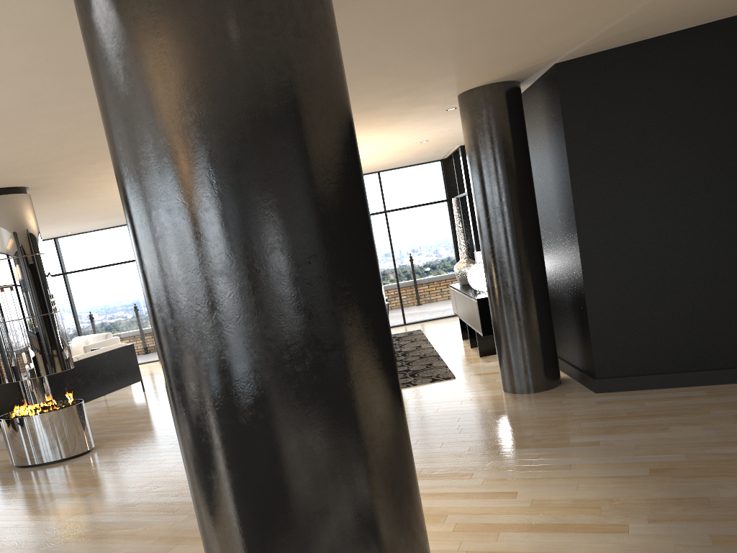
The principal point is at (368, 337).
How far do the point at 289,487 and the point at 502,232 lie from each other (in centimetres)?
397

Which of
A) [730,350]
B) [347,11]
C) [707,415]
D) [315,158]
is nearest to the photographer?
[315,158]

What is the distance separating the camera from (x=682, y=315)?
16.8ft

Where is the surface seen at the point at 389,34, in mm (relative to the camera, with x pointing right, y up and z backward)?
(119, 1695, -3553)

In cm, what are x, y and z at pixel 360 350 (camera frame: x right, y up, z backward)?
(-3, -5, -229)

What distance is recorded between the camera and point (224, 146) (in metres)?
2.03

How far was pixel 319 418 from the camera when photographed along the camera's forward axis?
2205 millimetres

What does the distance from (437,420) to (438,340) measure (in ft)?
12.9

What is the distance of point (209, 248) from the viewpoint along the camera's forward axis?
6.76 ft

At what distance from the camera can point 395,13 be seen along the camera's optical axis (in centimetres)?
323

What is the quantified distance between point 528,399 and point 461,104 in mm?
2673

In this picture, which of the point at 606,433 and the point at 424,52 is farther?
the point at 606,433

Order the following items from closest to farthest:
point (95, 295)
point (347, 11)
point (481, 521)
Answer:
point (347, 11)
point (481, 521)
point (95, 295)

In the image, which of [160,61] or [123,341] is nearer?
[160,61]

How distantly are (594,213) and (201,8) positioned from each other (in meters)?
3.99

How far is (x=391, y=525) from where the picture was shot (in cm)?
239

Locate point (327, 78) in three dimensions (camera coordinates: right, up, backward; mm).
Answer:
(-144, 901, -2208)

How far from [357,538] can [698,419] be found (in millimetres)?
3193

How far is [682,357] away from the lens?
517 centimetres

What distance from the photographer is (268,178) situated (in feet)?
6.82

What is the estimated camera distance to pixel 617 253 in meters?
5.18

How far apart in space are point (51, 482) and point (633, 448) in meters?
4.95

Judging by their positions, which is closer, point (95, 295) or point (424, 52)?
point (424, 52)
